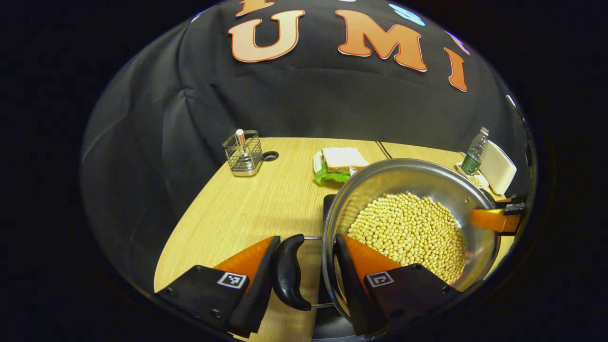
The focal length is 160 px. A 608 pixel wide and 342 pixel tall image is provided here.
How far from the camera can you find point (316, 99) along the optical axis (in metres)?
0.48

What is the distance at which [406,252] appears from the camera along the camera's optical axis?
0.14 meters

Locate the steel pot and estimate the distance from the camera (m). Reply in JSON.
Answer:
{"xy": [408, 175], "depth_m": 0.201}

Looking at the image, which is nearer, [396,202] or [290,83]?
[396,202]

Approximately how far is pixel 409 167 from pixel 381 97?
398 mm

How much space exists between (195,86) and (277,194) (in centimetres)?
60.6

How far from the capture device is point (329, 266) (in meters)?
0.09

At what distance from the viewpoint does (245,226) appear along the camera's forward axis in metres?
0.27

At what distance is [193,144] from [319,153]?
0.52m

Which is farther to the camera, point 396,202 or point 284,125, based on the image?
point 284,125

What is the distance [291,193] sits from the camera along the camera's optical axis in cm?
34.6

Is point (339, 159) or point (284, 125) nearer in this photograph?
point (339, 159)

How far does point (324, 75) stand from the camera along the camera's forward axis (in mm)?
407

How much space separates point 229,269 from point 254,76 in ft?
1.93

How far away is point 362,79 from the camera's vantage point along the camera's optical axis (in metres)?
0.40

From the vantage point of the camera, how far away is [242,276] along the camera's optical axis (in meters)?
0.06

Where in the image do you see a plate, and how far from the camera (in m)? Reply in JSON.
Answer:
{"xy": [318, 163], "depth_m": 0.408}

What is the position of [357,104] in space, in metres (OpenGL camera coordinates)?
(0.195, 0.273, -0.471)

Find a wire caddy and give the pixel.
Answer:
[243,154]

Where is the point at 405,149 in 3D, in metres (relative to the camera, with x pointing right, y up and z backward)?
(0.404, 0.102, -0.498)
